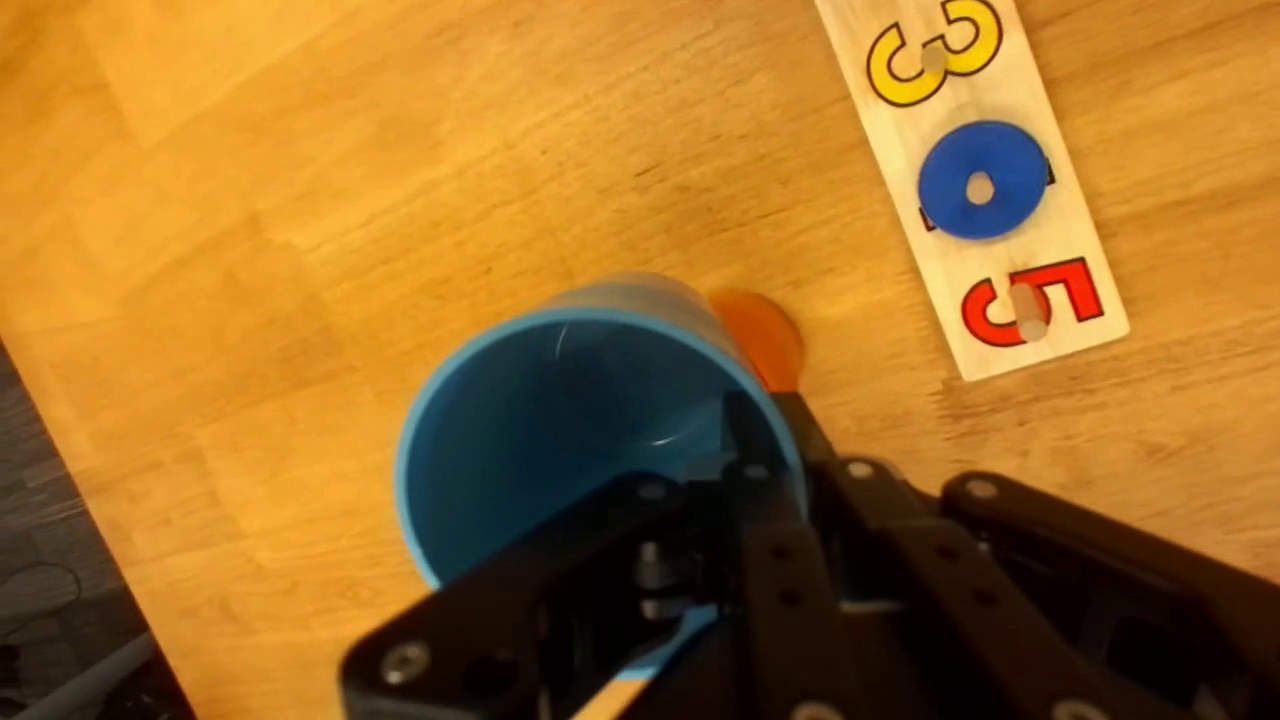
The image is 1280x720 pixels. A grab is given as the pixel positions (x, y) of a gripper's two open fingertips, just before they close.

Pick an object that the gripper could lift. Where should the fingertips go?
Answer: [[891, 219], [1079, 137]]

